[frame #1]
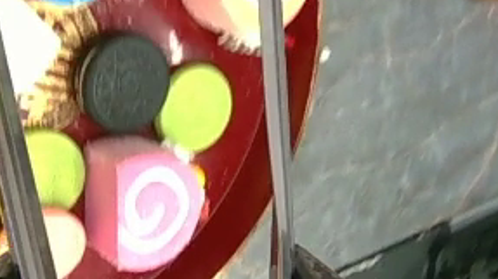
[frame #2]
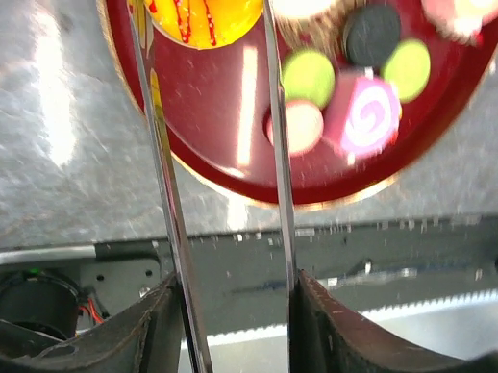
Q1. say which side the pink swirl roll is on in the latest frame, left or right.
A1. Right.

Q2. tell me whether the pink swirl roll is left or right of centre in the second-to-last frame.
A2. Left.

